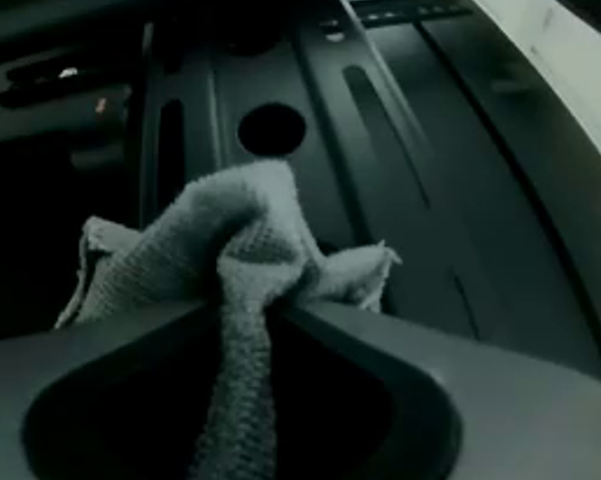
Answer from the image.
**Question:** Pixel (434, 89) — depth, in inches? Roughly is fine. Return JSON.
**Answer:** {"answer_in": 10}

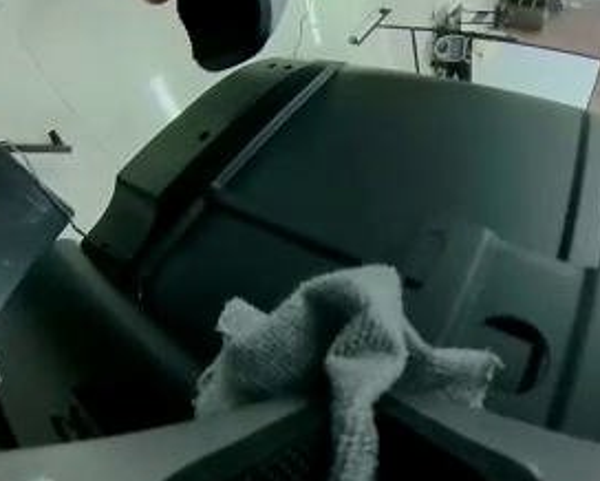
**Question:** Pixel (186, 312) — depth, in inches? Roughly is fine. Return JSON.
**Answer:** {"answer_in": 10}

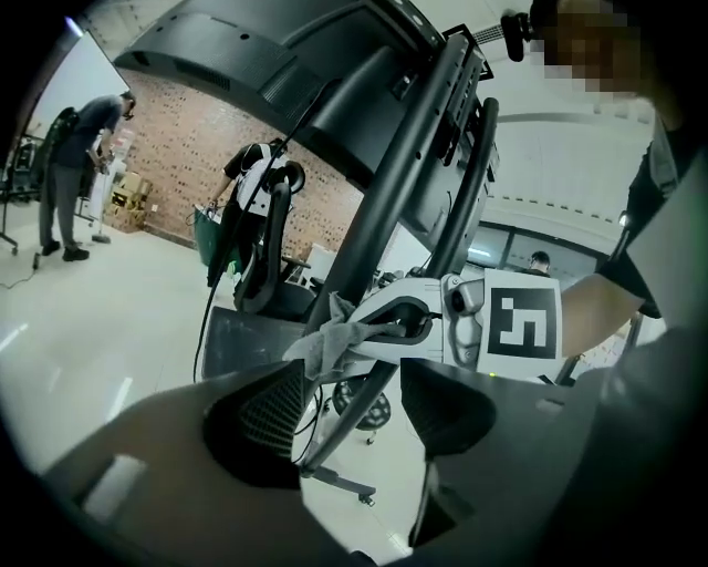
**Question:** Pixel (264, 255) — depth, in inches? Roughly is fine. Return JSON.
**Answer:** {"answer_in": 29}

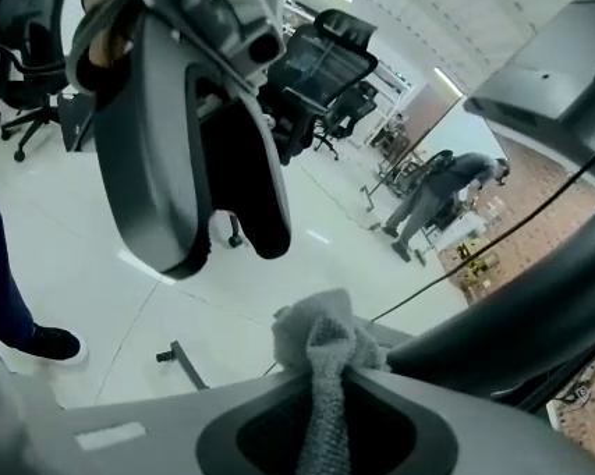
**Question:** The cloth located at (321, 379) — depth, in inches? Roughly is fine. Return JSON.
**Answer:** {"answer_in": 3}

